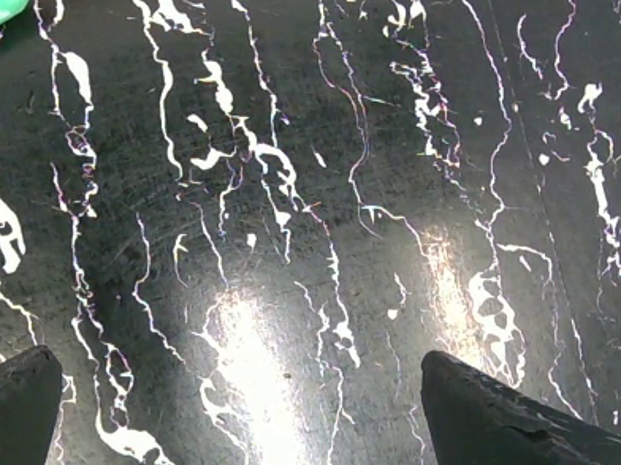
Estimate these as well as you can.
Is pixel (517, 464) less than 5 centimeters from the camera? Write 1 for yes and 0 for no. Answer: 0
Does the gap between the lens and pixel (333, 71) exceed 50 centimeters? Write 1 for yes and 0 for no. Answer: 0
From the camera's viewpoint, is pixel (442, 111) closer in than pixel (208, 306)? Write 1 for yes and 0 for no. Answer: 0
For this photo, is pixel (455, 176) or pixel (16, 261) closer to the camera? Answer: Pixel (16, 261)
Can you tell if pixel (140, 59) is more than 20 centimeters away from the camera? Write 1 for yes and 0 for no. Answer: 1
